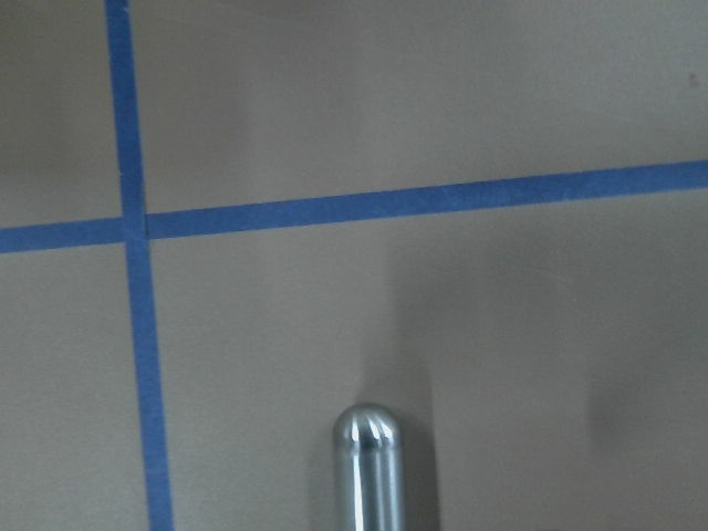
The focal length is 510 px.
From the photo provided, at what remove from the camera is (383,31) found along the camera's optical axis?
0.187 m

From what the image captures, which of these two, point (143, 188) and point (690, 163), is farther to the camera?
point (143, 188)

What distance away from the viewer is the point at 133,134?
19.8 centimetres

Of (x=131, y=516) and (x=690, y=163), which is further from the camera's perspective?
(x=131, y=516)

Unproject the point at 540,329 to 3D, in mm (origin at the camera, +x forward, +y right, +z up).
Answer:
(182, 66, -22)

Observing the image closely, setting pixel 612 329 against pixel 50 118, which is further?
pixel 50 118

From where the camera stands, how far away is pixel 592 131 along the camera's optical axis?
180 millimetres

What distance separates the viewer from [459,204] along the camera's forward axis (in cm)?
18.5

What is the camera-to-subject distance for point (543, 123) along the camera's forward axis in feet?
0.596

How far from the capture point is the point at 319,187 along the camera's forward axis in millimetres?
190

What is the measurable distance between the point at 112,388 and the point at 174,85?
11.9 cm

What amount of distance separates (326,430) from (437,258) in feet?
0.247

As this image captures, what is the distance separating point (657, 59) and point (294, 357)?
0.166m

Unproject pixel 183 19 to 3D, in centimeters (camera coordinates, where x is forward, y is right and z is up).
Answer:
(19.5, -6.5, 9.5)

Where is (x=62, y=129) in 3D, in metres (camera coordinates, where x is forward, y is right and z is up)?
(0.201, -0.114, 0.054)

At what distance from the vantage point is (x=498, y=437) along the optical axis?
0.183 m

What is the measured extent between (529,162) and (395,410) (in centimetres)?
10.1

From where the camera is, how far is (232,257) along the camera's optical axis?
7.62 inches

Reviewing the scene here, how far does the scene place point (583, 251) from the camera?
0.180 m

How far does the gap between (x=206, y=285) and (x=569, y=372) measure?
13.6cm

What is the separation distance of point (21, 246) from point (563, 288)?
0.207 m
